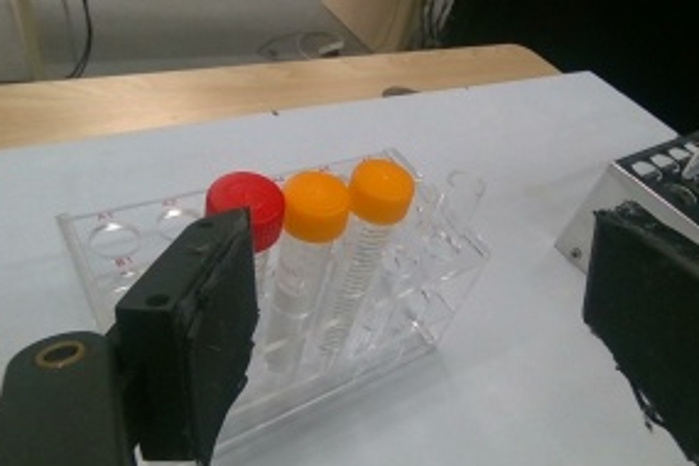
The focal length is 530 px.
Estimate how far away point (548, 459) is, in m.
0.250
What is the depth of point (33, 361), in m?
0.065
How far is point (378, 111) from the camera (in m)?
0.434
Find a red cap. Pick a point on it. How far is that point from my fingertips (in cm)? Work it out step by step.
Where the fingertips would meet: at (414, 247), depth ≈ 11.2 cm
Red cap: at (244, 190), depth ≈ 14.1 cm
Forward = object depth - fingertip depth = 14.1 - 11.2 = 2.9 cm
Right of the fingertips ≈ -4.3 cm
Down from the fingertips ≈ -1.5 cm
Distance = √(forward² + right² + down²) = √(2.9² + (-4.3)² + (-1.5)²) = 5.4 cm
